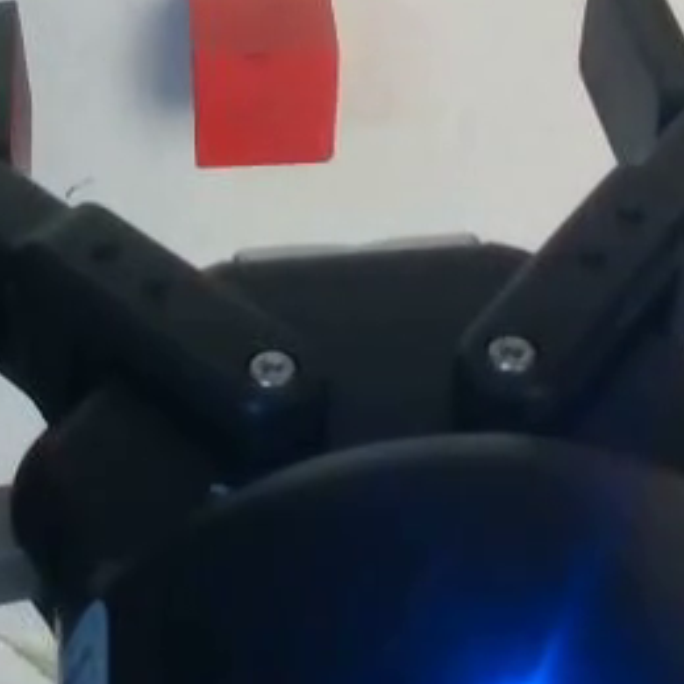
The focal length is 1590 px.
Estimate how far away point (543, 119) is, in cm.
61.0
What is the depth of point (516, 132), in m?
0.614
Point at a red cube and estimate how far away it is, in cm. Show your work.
Location: (267, 38)
Opposite edges: (194, 71), (338, 64)
Apparent span = sqrt((338 - 194)**2 + (71 - 64)**2) = 144 px
Physical span ~ 4.8 cm
Distance = focal length * physical span / apparent span = 1590 * 4.8 / 144 = 53.0 cm
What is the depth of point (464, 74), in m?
0.597
